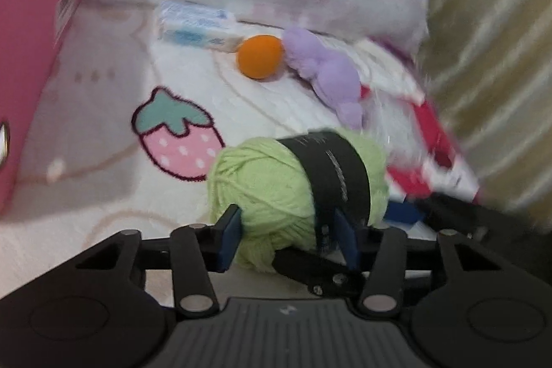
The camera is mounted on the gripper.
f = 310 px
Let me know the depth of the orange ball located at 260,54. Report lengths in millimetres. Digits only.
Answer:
273
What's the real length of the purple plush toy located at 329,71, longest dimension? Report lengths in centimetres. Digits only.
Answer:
10.7
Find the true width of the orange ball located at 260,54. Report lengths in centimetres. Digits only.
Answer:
4.2
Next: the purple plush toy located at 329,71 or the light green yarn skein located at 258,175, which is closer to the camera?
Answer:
light green yarn skein
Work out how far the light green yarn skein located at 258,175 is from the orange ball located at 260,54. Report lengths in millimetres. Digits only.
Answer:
154
